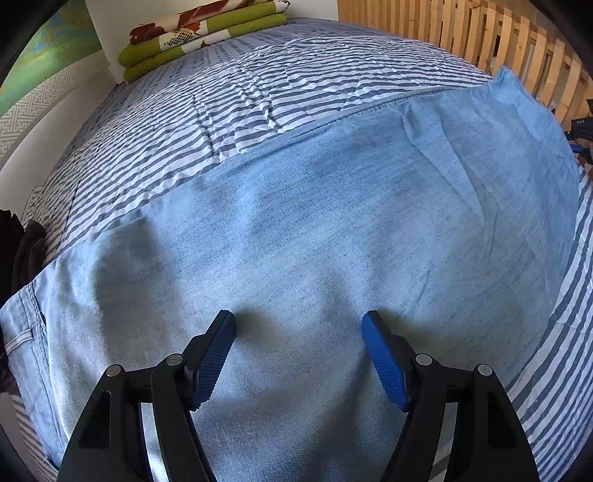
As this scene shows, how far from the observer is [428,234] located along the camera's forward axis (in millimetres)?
145

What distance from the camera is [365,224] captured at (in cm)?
15.1

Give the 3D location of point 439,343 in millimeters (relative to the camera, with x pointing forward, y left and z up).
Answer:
(111, -87, -56)

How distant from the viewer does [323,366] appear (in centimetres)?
11.6

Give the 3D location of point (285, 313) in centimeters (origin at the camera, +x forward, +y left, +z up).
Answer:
(13.2, 0.7, -3.7)

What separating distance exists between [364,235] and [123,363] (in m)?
0.198

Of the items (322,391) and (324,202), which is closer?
(322,391)

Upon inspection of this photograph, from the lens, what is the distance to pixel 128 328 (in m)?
0.130

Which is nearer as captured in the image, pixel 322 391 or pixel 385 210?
pixel 322 391

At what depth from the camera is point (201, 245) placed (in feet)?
0.518

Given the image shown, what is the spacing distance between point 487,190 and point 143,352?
0.321 m

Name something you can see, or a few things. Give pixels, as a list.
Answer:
- blue-and-white striped cover [241, 96]

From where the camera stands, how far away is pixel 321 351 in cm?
12.0

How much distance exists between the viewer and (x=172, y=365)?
6.4cm

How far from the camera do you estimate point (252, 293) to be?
140 mm

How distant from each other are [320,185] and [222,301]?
0.358ft

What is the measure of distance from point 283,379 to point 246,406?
2.9 centimetres
